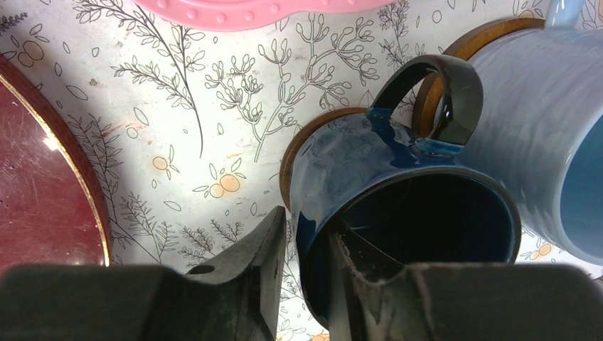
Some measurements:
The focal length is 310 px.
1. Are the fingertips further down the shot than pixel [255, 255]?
no
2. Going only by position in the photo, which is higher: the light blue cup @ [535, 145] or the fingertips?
the light blue cup @ [535, 145]
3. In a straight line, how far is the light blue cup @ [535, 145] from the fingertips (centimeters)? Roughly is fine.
10 centimeters
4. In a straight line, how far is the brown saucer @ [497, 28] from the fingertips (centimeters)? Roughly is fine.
15 centimeters
